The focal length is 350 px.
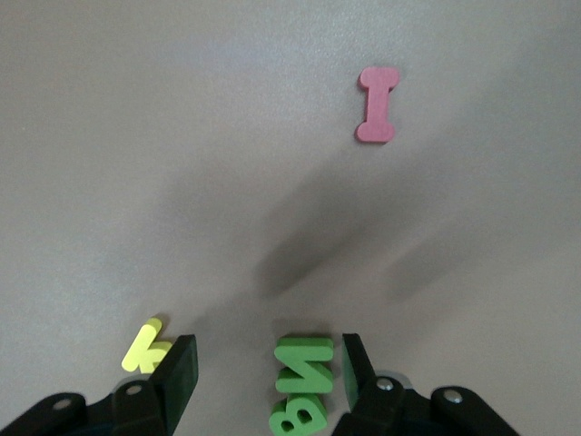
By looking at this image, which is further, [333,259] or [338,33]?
[333,259]

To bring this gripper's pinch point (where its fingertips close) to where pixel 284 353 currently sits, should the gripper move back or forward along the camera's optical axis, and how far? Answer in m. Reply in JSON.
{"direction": "forward", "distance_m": 0.024}

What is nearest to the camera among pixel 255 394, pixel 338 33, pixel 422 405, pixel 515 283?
pixel 422 405

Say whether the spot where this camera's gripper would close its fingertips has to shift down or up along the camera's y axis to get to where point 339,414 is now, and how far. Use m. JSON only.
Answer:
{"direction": "down", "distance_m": 0.055}

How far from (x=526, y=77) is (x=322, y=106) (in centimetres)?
9.1

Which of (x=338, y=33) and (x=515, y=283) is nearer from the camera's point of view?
(x=338, y=33)

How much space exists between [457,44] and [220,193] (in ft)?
0.419

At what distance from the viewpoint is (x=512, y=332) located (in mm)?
186

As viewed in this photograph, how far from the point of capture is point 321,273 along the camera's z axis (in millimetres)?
183

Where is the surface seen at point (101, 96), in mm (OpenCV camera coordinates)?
(-91, -58, 166)

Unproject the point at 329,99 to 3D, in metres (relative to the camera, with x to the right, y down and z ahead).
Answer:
(0.017, -0.055, 0.162)

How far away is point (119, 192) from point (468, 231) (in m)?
0.177

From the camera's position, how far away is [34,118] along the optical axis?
17.0 cm

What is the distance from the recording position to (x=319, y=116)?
0.537 feet

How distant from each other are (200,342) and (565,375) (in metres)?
0.202

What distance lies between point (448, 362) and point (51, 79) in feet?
0.817

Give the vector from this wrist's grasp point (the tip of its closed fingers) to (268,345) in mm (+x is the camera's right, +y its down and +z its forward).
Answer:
(-3, 11, 32)

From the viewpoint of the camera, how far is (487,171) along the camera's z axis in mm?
166

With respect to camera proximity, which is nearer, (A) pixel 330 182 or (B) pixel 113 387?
(A) pixel 330 182

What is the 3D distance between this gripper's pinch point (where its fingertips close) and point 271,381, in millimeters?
50

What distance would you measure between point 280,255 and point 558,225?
138 millimetres

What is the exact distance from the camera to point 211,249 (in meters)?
0.183

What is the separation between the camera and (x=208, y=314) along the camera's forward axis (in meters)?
0.192

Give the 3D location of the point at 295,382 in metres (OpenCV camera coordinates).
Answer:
(0.002, 0.090, 0.193)

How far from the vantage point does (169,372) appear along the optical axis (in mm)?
122

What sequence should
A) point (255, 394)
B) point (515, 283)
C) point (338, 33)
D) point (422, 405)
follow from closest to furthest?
point (422, 405) < point (338, 33) < point (515, 283) < point (255, 394)

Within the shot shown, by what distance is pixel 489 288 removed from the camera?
0.180m
